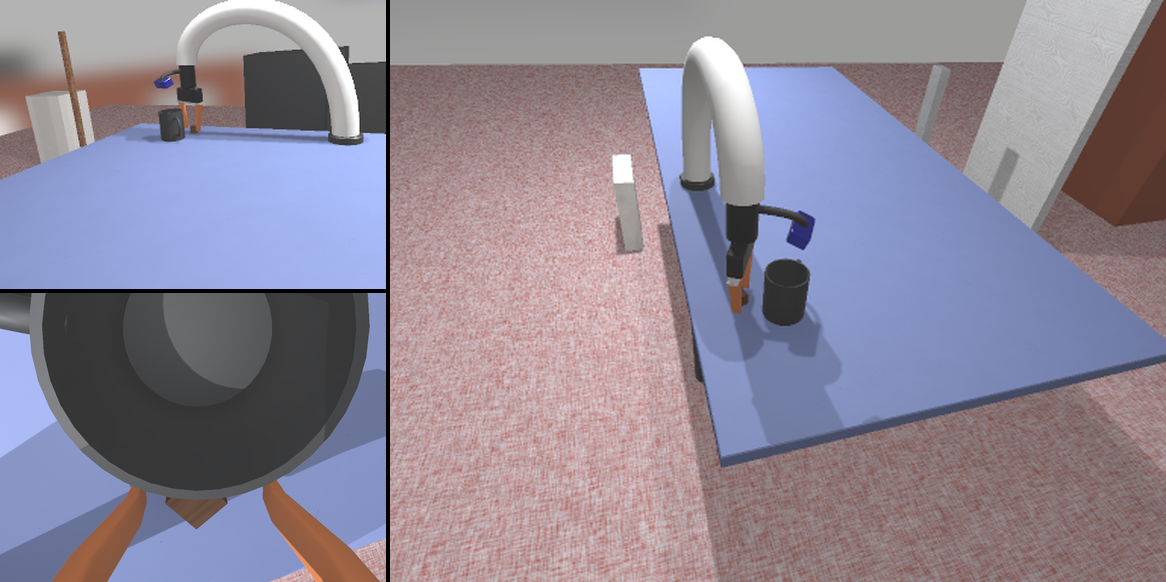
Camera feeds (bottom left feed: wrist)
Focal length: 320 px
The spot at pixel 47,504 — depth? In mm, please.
199 mm
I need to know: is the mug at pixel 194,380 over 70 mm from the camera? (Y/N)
Y
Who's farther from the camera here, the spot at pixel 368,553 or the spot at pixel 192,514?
the spot at pixel 368,553
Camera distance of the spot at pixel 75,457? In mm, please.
187 mm
